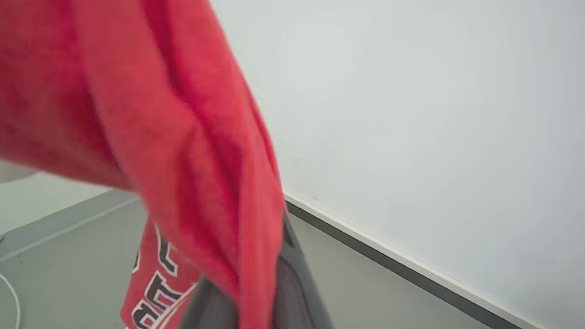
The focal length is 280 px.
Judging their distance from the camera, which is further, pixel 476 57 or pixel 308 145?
pixel 308 145

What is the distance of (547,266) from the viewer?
1.812 feet

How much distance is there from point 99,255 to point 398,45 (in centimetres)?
83.1

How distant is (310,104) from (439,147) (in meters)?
0.33

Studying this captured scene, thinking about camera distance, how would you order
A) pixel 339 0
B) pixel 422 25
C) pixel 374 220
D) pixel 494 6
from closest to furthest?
pixel 494 6 → pixel 422 25 → pixel 339 0 → pixel 374 220

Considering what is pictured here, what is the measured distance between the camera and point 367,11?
61.0 cm

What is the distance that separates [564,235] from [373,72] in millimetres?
472

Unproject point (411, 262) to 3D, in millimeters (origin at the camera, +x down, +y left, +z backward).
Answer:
(247, -298, -719)

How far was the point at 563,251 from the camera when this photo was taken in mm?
528

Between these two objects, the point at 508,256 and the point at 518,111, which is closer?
the point at 518,111

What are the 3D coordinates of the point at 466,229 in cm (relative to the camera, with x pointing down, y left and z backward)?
(14.0, -37.2, -62.8)

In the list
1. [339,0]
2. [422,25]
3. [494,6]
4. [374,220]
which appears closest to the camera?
[494,6]

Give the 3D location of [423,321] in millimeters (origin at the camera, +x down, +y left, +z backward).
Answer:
(355, -295, -631)

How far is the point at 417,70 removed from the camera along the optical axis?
589 millimetres

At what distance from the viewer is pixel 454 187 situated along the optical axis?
617 millimetres

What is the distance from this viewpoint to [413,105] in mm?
615

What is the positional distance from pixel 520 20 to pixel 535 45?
1.82 inches

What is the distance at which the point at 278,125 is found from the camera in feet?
2.83

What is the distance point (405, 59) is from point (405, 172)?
0.24 m

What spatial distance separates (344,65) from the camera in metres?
0.68

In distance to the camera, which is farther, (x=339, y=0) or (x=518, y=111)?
(x=339, y=0)

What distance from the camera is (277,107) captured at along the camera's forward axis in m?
0.84

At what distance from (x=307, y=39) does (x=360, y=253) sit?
1.940 feet
